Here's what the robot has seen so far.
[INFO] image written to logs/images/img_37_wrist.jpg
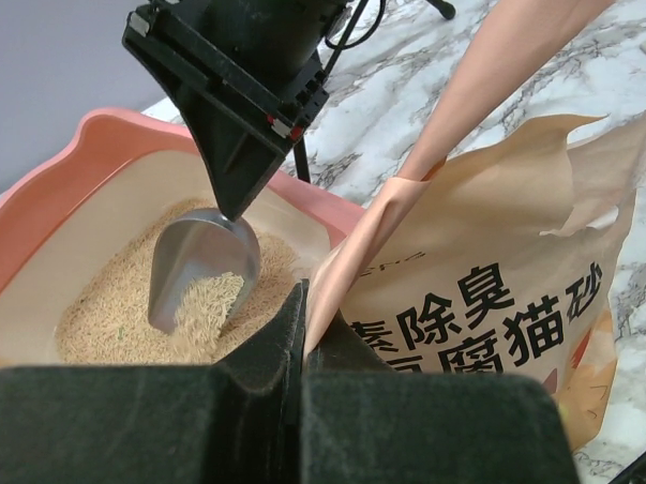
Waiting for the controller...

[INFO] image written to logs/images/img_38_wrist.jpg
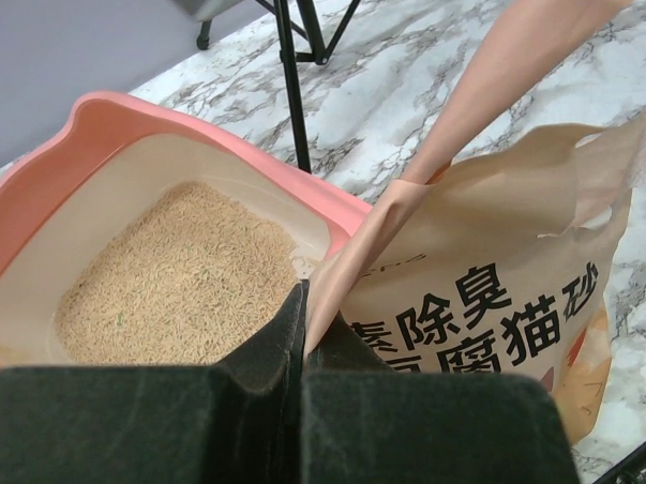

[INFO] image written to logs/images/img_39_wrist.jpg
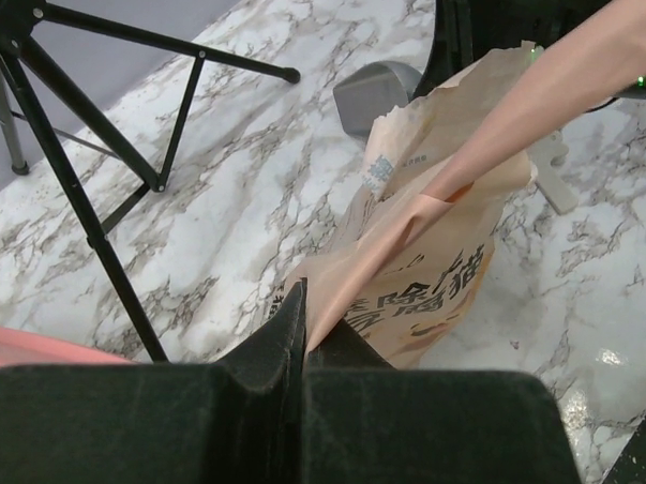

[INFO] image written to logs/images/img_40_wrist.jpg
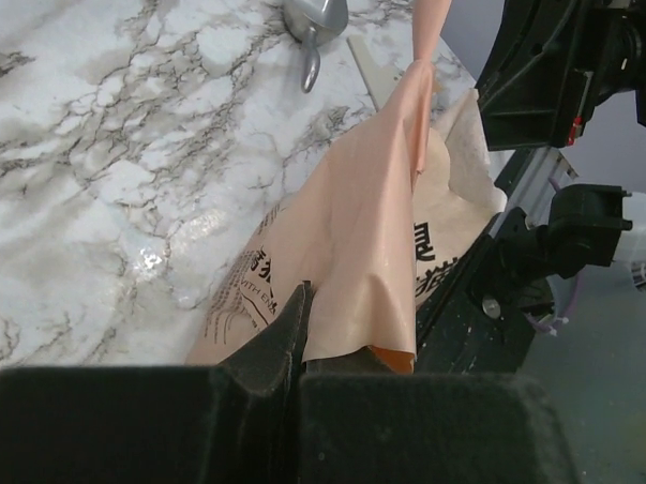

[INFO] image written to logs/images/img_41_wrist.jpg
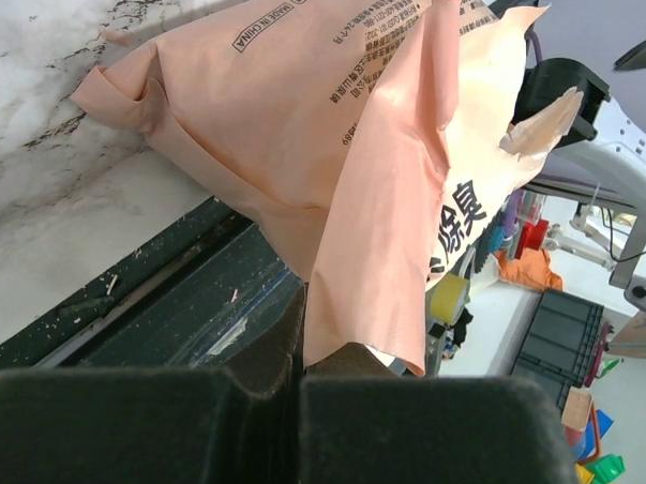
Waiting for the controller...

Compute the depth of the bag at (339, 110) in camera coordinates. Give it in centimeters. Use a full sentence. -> The scene depth at the bag at (339, 110) is 14.3 cm.
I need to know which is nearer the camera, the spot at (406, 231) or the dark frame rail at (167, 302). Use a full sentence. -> Of the spot at (406, 231) and the dark frame rail at (167, 302), the one in front from the camera's view is the spot at (406, 231).
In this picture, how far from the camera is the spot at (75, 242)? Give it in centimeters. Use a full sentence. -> The spot at (75, 242) lies at roughly 18.3 cm from the camera.
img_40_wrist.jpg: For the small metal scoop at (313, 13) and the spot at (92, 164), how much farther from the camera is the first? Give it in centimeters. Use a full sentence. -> The depth of the small metal scoop at (313, 13) minus the depth of the spot at (92, 164) comes out to 13.8 cm.
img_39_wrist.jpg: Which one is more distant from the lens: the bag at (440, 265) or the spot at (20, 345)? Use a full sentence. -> Given the bag at (440, 265) and the spot at (20, 345), the farther one from the lens is the spot at (20, 345).
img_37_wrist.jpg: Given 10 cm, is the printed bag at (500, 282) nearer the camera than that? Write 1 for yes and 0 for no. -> 0
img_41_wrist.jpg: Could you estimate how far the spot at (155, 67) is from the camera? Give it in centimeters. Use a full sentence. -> The spot at (155, 67) sits 15.1 cm from the camera.
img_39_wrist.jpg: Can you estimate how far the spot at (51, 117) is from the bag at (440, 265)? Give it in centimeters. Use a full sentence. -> The Euclidean distance from the bag at (440, 265) to the spot at (51, 117) measures 60.5 cm.
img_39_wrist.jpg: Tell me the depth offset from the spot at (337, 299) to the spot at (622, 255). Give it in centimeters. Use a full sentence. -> Taking the spot at (337, 299) as the reference, the spot at (622, 255) is farther away by 29.6 cm.
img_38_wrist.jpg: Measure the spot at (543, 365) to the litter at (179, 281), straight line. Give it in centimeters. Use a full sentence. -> Taking depth into account, the spot at (543, 365) and the litter at (179, 281) are 35.1 cm apart.
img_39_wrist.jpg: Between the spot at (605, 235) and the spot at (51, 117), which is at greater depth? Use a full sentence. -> When the spot at (605, 235) and the spot at (51, 117) are compared by camera distance, the farther is the spot at (51, 117).
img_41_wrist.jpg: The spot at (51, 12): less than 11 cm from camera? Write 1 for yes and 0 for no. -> 0
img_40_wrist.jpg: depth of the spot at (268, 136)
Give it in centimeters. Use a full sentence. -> The camera's distance to the spot at (268, 136) comes out to 42.2 cm.
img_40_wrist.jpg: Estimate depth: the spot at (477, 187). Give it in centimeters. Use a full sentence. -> From where the picture was taken, the spot at (477, 187) is about 21.7 cm away.
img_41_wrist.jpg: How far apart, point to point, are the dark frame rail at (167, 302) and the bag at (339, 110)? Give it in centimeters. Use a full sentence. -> The vector from the dark frame rail at (167, 302) to the bag at (339, 110) has a length of 15.6 cm.
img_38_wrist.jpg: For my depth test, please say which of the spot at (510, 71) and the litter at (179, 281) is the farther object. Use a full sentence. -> Seen from the camera, of the spot at (510, 71) and the litter at (179, 281) the further one is the litter at (179, 281).
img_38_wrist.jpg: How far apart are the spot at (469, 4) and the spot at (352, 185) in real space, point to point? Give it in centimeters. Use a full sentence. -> The actual distance between the spot at (469, 4) and the spot at (352, 185) is close to 32.7 cm.
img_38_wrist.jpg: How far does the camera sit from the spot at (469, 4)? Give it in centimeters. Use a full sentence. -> The estimated depth of the spot at (469, 4) from the camera is 56.3 cm.
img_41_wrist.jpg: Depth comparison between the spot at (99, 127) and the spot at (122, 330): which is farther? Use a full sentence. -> Of the spot at (99, 127) and the spot at (122, 330), the one sitting further away is the spot at (122, 330).
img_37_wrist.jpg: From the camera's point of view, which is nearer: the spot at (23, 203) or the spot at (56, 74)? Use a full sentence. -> Between the spot at (23, 203) and the spot at (56, 74), the lens is nearest to the spot at (23, 203).
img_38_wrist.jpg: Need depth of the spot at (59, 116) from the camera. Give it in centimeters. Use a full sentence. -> Seen from the camera, the spot at (59, 116) lies at a depth of 63.1 cm.
